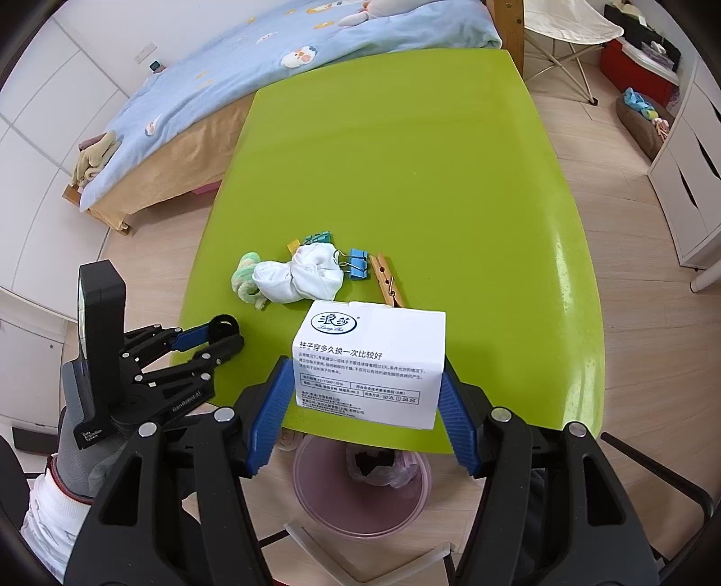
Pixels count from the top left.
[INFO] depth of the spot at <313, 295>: 21.9 centimeters
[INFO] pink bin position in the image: <361, 492>
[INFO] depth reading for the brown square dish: Not visible
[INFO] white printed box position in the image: <367, 365>
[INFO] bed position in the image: <203, 90>
